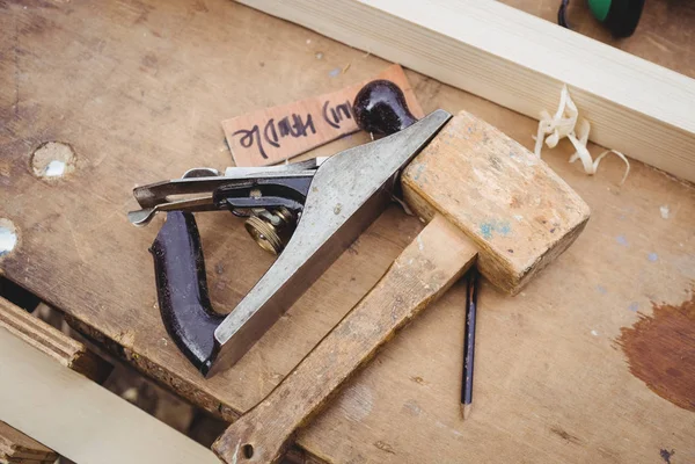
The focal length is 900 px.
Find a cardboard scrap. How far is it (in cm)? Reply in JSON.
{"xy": [301, 123], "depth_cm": 73.8}
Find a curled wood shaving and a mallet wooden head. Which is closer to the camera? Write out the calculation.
Curled wood shaving: at (572, 133), depth ≈ 71.8 cm
Mallet wooden head: at (495, 200), depth ≈ 65.1 cm
Comparison: 65.1 < 71.8
Closer to the camera: mallet wooden head
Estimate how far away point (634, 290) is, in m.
0.693
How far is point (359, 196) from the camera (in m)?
0.655
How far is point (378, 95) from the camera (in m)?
0.687
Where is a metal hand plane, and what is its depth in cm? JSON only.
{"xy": [277, 225], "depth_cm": 66.3}
